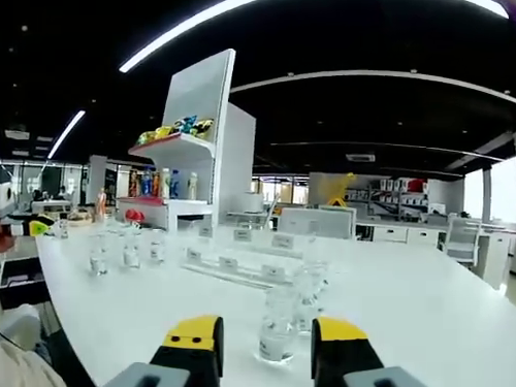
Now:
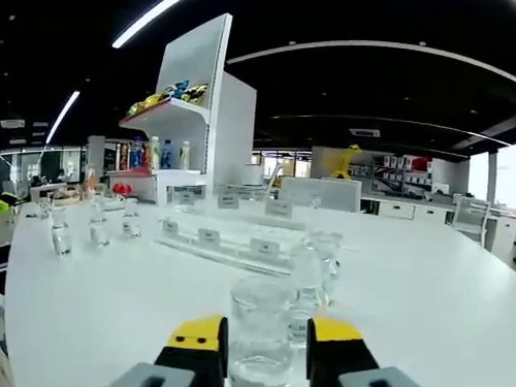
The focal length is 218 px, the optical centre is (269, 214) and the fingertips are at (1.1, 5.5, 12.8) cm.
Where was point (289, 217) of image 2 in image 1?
[290, 248]
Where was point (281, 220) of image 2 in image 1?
[283, 250]
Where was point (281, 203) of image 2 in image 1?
[283, 237]
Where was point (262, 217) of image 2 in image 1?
[268, 248]
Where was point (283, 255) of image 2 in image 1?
[288, 278]
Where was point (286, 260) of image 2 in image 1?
[290, 283]
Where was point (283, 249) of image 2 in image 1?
[287, 273]
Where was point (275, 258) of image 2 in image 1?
[280, 279]
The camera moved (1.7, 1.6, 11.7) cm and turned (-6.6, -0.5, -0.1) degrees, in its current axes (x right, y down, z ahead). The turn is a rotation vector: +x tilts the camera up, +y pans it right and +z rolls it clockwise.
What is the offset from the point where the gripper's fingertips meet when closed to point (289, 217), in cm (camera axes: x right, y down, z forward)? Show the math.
Match in image 1: (290, 248)
Lens distortion: small
Corrected for the turn = (290, 248) rotated by (6.6, 0.5, 0.1) degrees = (292, 223)
Disparity in y = 223 - 217 = 6 px, too small to triangulate
Depth by eye ~ 37.3 cm
Right of the camera = (x - centre x) * depth / focal length = (289 - 269) * 37.3 / 218 = 3.4 cm
Down from the camera = (y - centre y) * depth / focal length = (217 - 214) * 37.3 / 218 = 0.5 cm
Offset = (right, down, depth) - fingertips = (3.4, 0.5, 37.3) - (1.1, 5.5, 12.8) = (2.3, -5.0, 24.5) cm
Would the fingertips close on that exact spot? no
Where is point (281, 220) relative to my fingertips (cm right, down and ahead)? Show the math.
Match in image 1: (283, 250)
Lens distortion: small
Corrected for the turn = (283, 250) rotated by (6.6, 0.5, 0.1) degrees = (285, 225)
Disparity in y = 225 - 220 = 5 px, too small to triangulate
Depth by eye ~ 37.4 cm
Right of the camera ~ 1.9 cm
Down from the camera ~ 1.0 cm
Offset = (right, down, depth) - fingertips = (1.9, 1.0, 37.4) - (1.1, 5.5, 12.8) = (0.8, -4.5, 24.6) cm
Would the fingertips close on that exact spot? no
